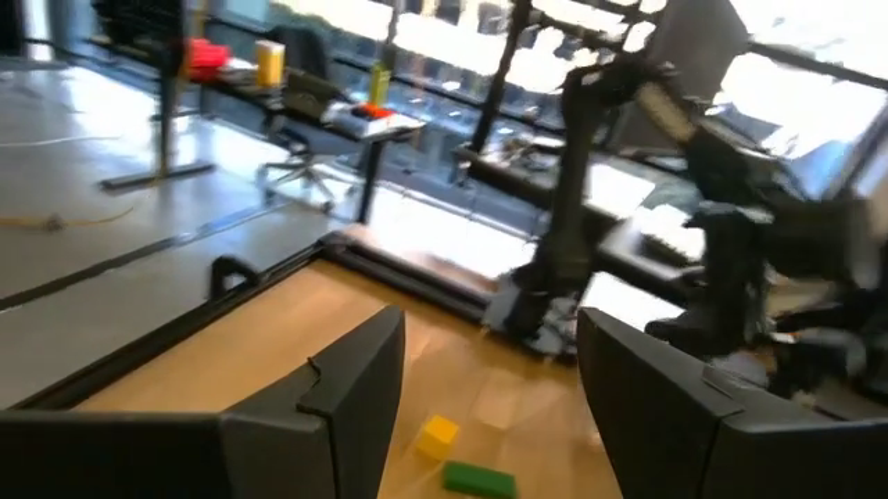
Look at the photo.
how far to strafe and how far to raise or lower to aim at the yellow block at (439, 430)
Measure in millimetres. Roughly is fine. Answer in a sentence.
Answer: That's 21 mm to the left and 286 mm down.
Is the green block at (469, 478) positioned less than 600 mm from the arm's fingertips?
Answer: yes
distance from camera to the yellow block at (439, 430)? Measure in millimetres. Roughly is fine. Tell me briefly.
Answer: 479 mm from the camera.
